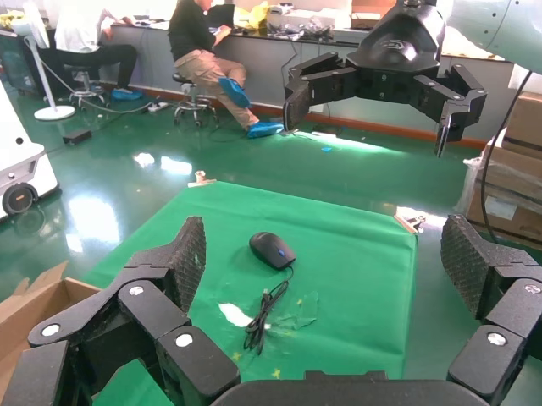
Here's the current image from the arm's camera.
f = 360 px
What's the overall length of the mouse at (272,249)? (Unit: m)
Looks like 0.085m.
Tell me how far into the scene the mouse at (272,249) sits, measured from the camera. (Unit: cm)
Estimated at 65.6cm.
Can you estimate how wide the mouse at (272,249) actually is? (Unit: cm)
Maybe 5.5cm.
